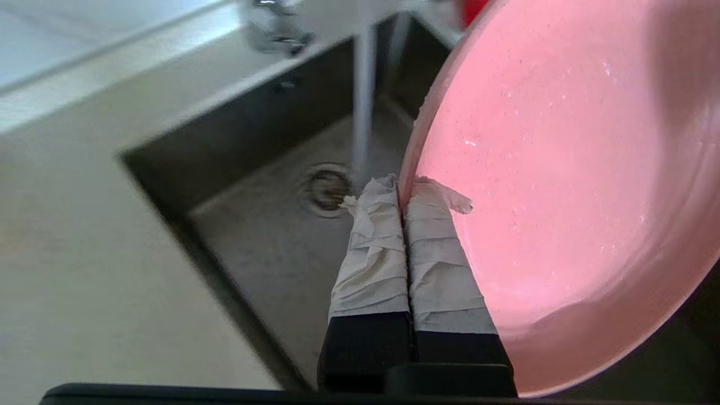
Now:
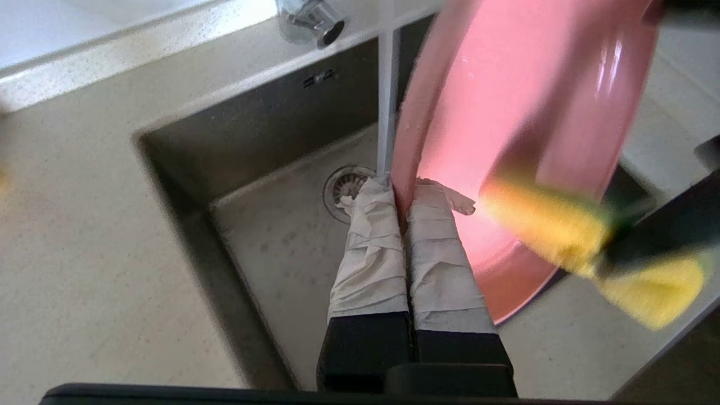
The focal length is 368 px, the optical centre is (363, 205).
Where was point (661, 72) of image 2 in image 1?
hidden
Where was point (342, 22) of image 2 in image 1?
[310, 32]
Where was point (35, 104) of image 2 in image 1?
[8, 131]
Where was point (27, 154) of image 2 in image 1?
[10, 182]
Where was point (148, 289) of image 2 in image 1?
[158, 299]
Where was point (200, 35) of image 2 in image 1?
[170, 51]
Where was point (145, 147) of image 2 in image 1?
[129, 163]
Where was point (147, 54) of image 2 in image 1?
[119, 73]
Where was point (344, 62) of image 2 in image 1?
[310, 68]
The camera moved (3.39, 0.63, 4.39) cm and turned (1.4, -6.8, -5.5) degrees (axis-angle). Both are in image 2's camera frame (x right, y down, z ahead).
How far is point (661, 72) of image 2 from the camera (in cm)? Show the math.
Same point in image 1: hidden, so can't triangulate
Depth by eye ≈ 47.2 cm
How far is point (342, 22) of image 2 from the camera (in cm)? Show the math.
Same point in image 1: (310, 32)
Lens distortion: small
Corrected for the turn = (310, 32) rotated by (-1.4, 6.8, 5.5) degrees = (370, 42)
Disparity in x = 370 - 342 = 28 px
Pixels from centre = 370 - 363 = 7 px
Depth = (focal length · move right - pixels from centre · move ahead) / disparity = (368 · 3.39 - 7 · 4.39) / 28 = (1247.52 - 30.73) / 28 = 1216.79 / 28 = 43.5 cm
